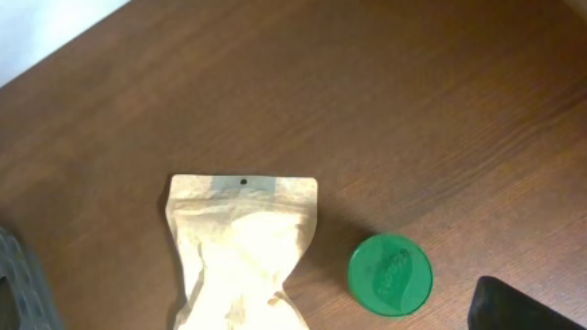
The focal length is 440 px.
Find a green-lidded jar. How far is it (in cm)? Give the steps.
Position in the image: (388, 274)
Opposite edges: (348, 275), (433, 275)
Size in pixels = 433 - 348 = 85 px
Actual size ~ 6.5 cm
Distance = focal length * actual size / size in pixels = 440 * 6.5 / 85 = 33.6 cm
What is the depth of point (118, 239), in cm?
48.4
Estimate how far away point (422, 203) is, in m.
0.44
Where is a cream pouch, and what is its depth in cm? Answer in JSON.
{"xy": [241, 277], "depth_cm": 40.9}
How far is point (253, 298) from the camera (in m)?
0.40
